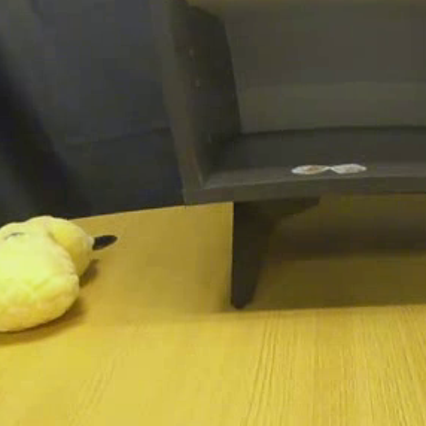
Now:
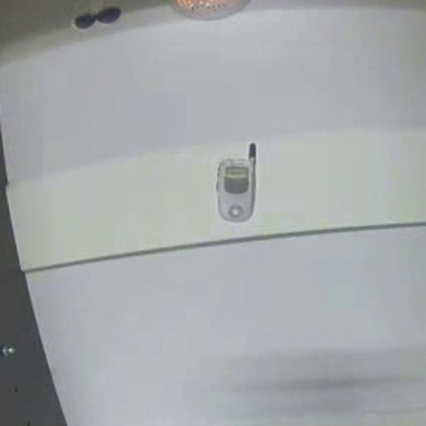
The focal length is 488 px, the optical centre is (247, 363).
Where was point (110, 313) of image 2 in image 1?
hidden
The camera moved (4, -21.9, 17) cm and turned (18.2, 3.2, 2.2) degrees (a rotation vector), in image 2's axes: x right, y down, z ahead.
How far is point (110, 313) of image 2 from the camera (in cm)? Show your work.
Same point in image 1: hidden, so can't triangulate
Depth ≈ 35.6 cm
